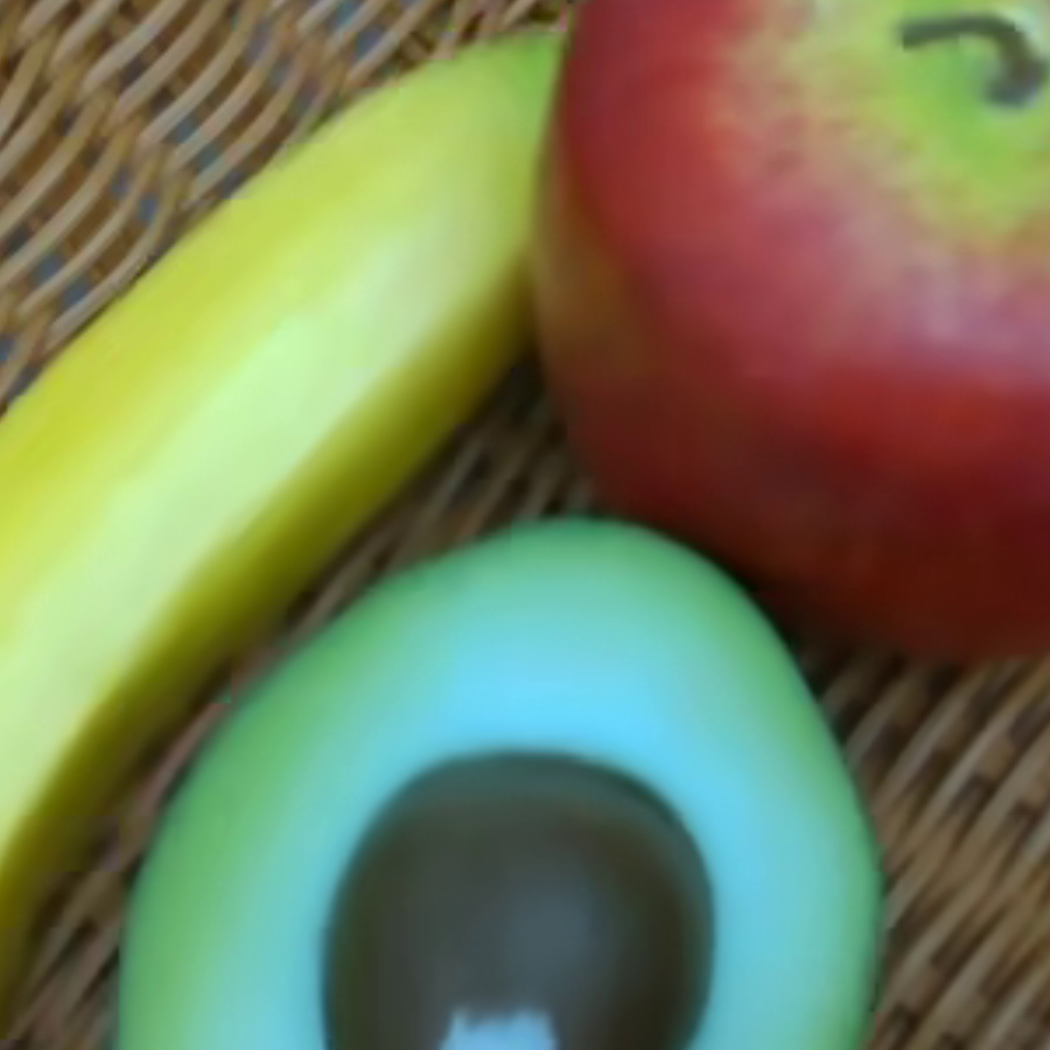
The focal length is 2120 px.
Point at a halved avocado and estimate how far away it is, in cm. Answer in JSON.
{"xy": [505, 953], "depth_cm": 16.1}
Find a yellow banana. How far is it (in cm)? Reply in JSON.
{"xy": [99, 607], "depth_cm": 19.4}
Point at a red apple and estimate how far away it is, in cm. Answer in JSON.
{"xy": [988, 166], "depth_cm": 16.2}
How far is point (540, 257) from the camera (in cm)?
18.6
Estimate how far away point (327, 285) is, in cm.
20.1
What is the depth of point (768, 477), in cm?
17.3
